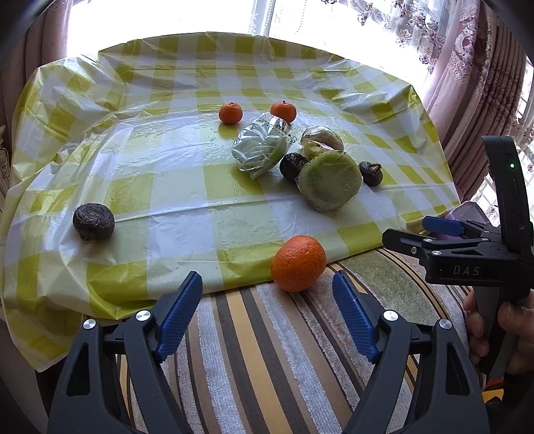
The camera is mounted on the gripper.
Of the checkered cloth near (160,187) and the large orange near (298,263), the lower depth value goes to the large orange.
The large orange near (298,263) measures 4.0 centimetres across.
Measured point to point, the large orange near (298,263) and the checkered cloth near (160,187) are 15.7 centimetres apart.
